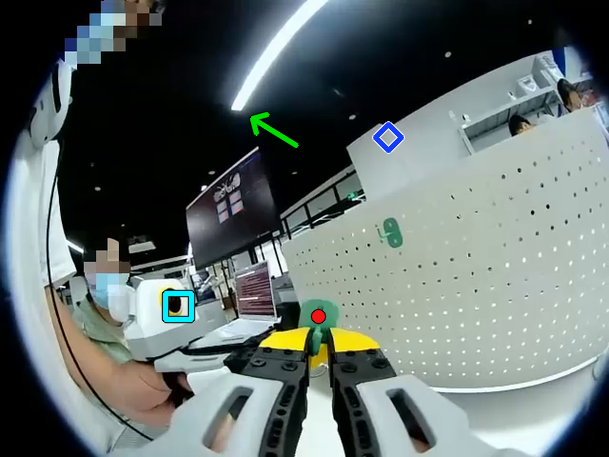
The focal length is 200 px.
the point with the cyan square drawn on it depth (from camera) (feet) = 0.5
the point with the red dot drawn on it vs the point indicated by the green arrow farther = point indicated by the green arrow
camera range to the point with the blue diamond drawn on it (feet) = 8.5
